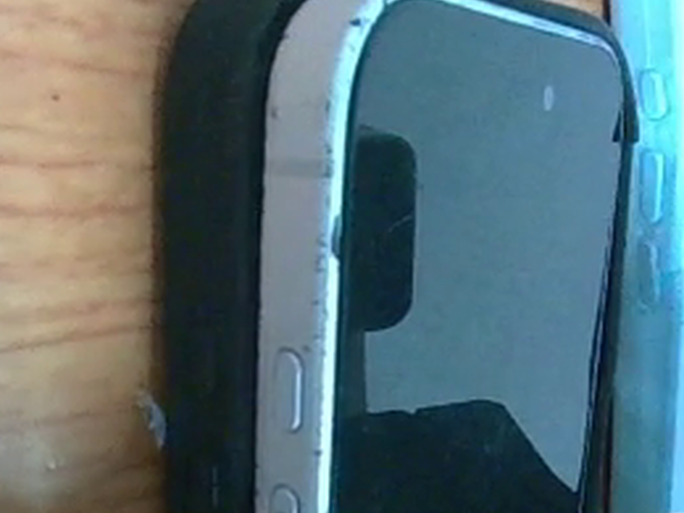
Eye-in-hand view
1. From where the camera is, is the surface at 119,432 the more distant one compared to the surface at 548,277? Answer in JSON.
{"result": false}
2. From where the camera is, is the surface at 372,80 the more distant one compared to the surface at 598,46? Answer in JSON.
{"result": false}
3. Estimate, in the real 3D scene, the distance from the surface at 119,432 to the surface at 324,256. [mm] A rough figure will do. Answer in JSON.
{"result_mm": 25}
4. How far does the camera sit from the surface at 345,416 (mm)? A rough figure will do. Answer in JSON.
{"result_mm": 93}
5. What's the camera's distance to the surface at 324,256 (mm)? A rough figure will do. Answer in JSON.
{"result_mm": 88}
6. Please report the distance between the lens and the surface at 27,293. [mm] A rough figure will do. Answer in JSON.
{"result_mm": 84}
